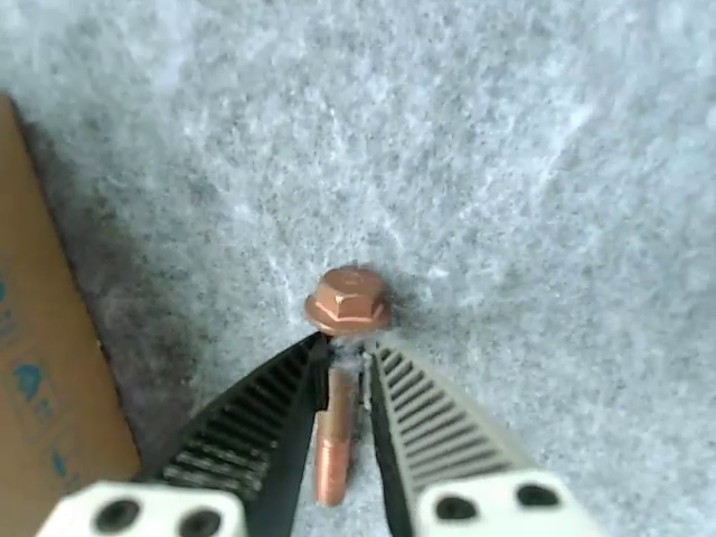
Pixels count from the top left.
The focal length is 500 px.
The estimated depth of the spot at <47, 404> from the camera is twelve centimetres.
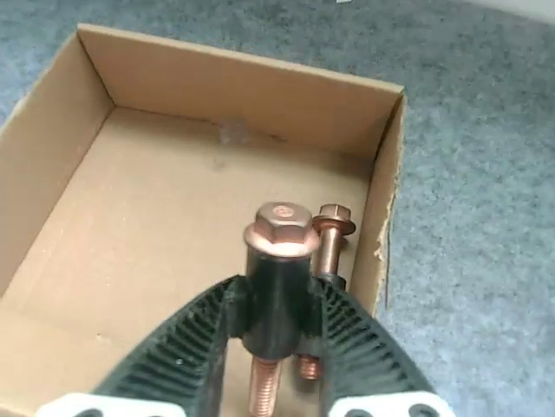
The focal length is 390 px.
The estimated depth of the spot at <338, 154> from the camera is twenty-one centimetres.
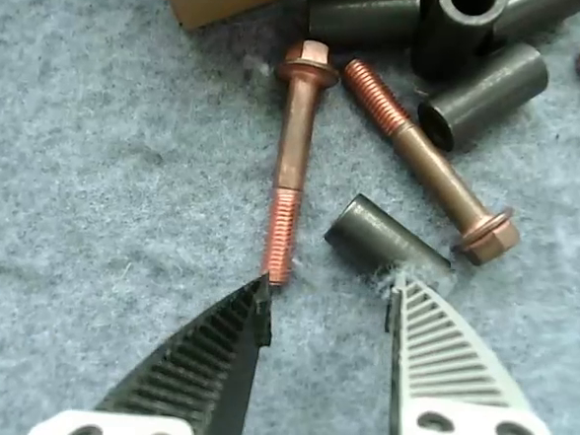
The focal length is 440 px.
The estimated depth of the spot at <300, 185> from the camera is fourteen centimetres.
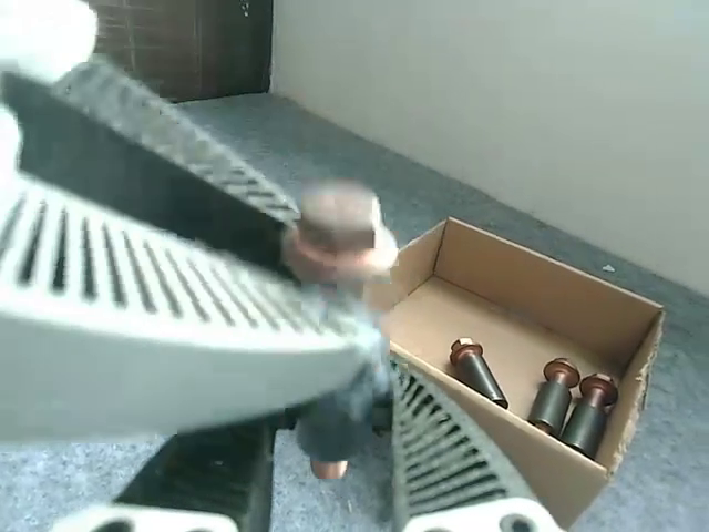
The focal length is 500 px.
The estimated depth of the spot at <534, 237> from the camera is forty-six centimetres.
